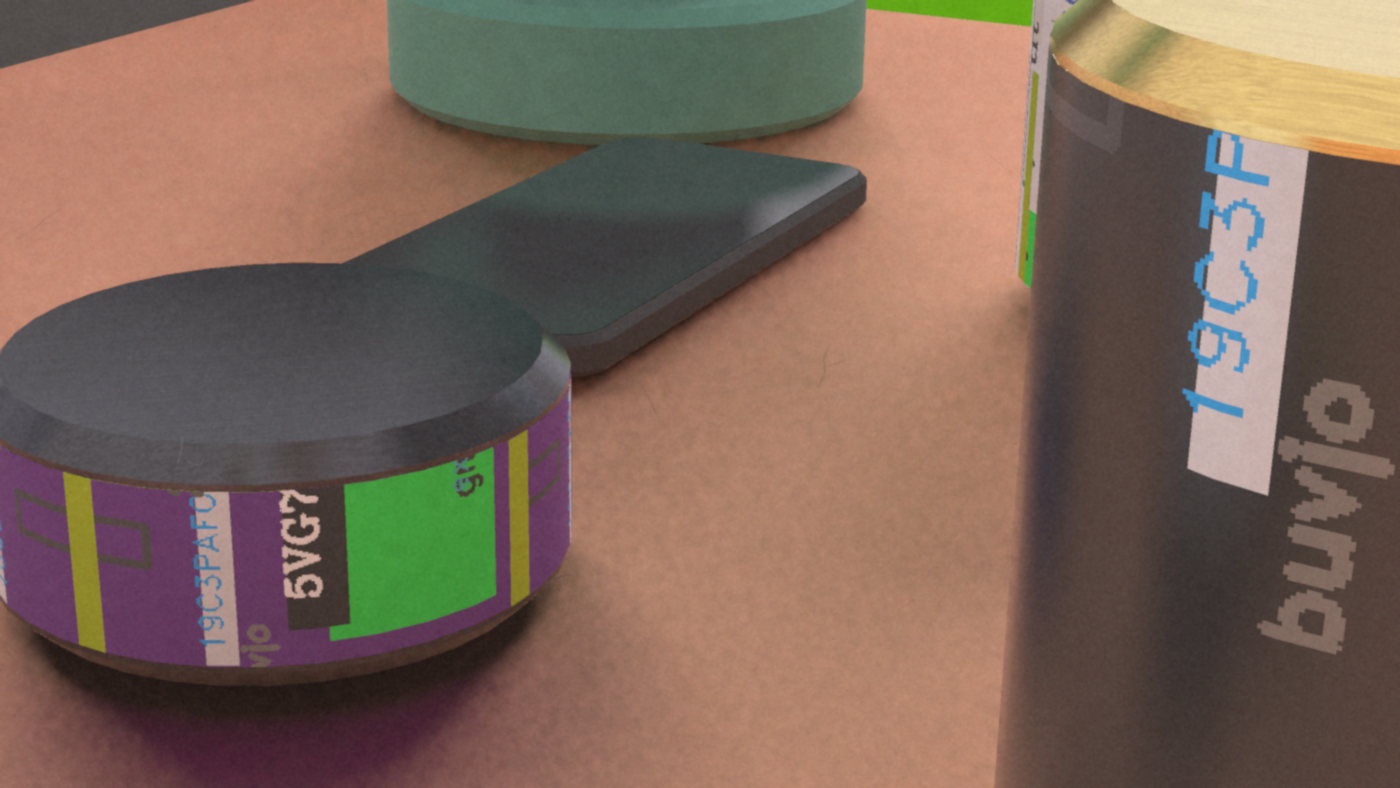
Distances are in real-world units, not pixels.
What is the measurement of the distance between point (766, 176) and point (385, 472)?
0.24 meters

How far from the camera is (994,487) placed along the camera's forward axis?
14.29 inches

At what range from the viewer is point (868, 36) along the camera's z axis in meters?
0.70

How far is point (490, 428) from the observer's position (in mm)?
298

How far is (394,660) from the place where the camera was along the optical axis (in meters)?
0.30

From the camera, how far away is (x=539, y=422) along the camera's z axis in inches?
12.03

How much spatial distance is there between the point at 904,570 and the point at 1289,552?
0.17m

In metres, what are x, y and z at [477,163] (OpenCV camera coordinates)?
(-0.055, -0.057, 0.547)

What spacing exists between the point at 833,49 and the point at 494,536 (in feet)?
1.01

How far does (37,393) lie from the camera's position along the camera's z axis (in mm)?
299

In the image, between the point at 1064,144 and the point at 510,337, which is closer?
the point at 1064,144

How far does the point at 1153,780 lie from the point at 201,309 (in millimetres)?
196

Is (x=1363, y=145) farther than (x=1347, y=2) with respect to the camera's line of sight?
No

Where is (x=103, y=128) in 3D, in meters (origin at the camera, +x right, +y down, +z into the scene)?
(-0.155, -0.069, 0.574)

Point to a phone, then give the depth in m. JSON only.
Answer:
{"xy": [630, 237], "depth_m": 0.463}

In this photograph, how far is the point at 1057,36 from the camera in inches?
7.14

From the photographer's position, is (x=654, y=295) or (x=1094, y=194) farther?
(x=654, y=295)

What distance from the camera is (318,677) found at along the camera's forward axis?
295mm
